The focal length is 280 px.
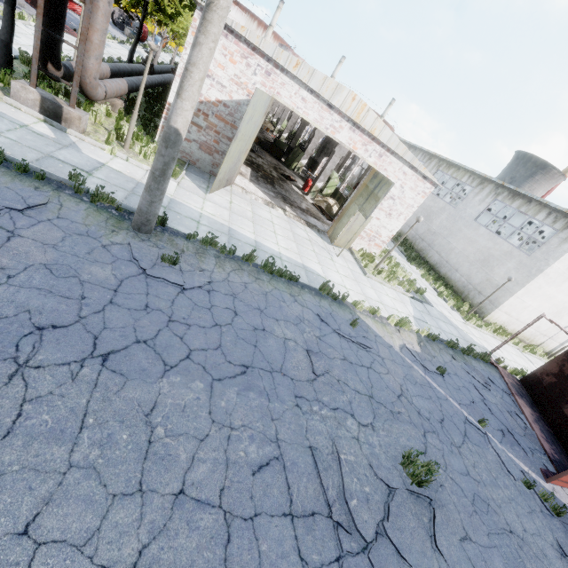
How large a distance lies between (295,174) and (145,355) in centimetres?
2206

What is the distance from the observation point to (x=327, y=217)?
17609mm

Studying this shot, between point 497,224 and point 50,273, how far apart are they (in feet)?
241

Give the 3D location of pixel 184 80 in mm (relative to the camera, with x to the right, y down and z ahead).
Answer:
(-1858, -3790, 5285)

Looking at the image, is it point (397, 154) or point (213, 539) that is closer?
point (213, 539)

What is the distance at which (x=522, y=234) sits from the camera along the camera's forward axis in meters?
34.8

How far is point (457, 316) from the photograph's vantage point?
1697 centimetres

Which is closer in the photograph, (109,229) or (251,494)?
(251,494)

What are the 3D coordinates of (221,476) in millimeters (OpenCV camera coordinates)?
(-845, 2595, 3836)

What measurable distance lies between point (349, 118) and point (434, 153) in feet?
71.5

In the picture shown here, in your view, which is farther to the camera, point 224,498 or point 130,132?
point 130,132

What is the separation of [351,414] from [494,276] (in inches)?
774

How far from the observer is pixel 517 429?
9.71 m

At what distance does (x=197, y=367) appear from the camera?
193 inches

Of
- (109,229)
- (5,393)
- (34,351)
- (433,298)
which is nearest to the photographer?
(5,393)

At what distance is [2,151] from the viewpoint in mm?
6066

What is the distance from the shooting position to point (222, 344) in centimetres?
559

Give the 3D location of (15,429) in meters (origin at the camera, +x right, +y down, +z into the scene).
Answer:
(-2.94, 1.59, 3.11)

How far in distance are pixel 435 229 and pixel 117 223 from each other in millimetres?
26462

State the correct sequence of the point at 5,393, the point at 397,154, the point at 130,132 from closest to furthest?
the point at 5,393 → the point at 130,132 → the point at 397,154

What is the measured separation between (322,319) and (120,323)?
528cm

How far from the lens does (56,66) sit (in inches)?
340

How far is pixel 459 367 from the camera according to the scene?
11.2 meters
